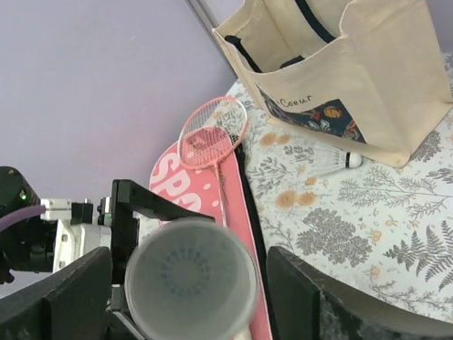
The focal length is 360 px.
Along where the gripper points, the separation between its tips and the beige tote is 349 mm.
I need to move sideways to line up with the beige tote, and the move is 230 mm right.
